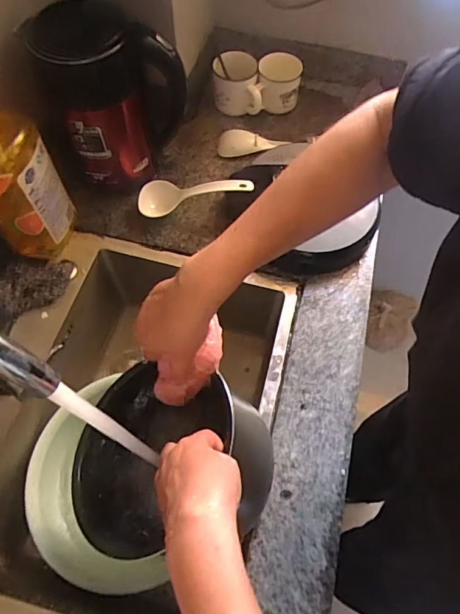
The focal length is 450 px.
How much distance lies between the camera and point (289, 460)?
585 mm

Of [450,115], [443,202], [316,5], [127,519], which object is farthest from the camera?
[316,5]

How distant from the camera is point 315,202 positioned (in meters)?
0.40

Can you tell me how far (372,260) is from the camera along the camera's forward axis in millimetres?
715

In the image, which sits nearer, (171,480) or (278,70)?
(171,480)

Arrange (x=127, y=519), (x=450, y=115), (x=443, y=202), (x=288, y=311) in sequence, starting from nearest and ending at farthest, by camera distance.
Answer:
(x=450, y=115)
(x=443, y=202)
(x=127, y=519)
(x=288, y=311)

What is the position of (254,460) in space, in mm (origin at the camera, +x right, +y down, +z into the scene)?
(31, 191, 574)

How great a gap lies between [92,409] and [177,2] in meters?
0.98

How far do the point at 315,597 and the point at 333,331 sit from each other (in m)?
0.32

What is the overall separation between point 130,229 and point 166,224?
0.06 metres

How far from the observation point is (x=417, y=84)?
0.32m

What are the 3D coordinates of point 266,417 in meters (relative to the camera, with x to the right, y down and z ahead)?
(0.049, 0.147, 0.616)

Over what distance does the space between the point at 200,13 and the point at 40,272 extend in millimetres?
754

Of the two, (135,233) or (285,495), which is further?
(135,233)

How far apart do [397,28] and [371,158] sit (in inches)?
23.85

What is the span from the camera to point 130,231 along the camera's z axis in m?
0.73

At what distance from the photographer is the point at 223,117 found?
33.54 inches

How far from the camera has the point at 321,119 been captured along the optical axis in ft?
2.87

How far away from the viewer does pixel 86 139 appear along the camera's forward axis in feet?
2.08

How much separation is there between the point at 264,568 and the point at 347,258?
42.7 cm

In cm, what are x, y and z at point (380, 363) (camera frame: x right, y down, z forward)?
(50.9, 18.9, 152.6)

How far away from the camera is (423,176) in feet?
1.10

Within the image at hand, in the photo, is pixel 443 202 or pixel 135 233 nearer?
pixel 443 202
